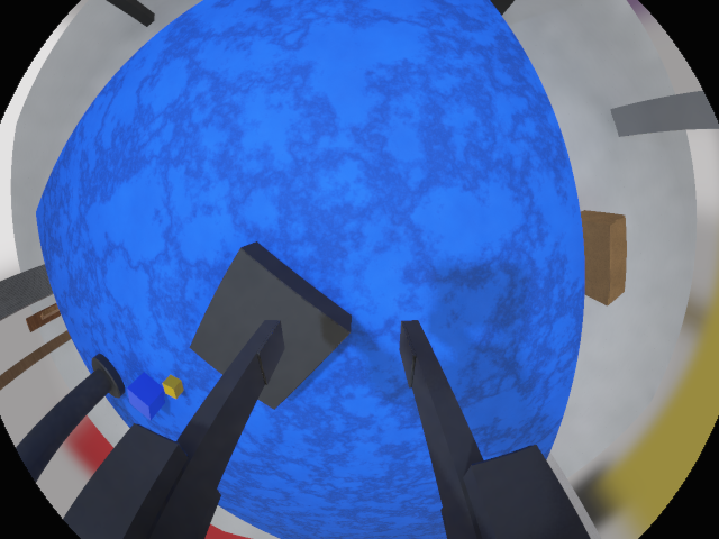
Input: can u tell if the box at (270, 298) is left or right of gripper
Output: left
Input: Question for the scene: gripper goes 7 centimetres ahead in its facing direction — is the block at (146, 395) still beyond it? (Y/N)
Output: N
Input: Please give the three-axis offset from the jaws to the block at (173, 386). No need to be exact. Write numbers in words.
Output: left: twenty-three centimetres, then down: fourteen centimetres, then forward: seven centimetres
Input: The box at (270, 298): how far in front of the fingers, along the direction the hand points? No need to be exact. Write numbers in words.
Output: six centimetres
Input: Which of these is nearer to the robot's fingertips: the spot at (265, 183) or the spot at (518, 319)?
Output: the spot at (265, 183)
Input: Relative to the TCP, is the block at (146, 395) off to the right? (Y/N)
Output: N
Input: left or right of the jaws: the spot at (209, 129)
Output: left
